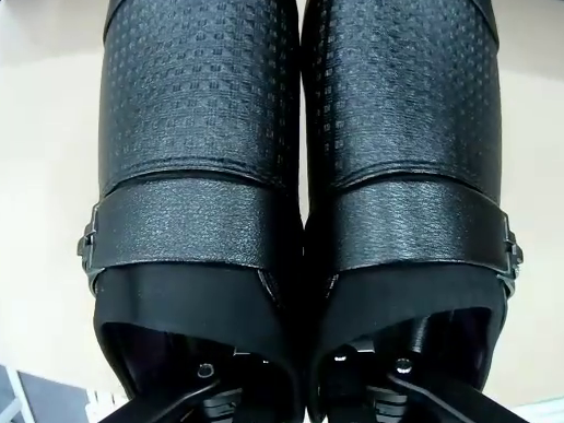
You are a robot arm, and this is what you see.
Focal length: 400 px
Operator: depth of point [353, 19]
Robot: ~112 mm.
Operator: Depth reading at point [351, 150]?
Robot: ~111 mm.
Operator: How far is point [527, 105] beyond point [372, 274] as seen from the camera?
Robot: ~178 mm.
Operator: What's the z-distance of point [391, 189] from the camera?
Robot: ~104 mm.
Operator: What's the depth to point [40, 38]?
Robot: ~296 mm.
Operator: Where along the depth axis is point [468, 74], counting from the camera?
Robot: ~109 mm.
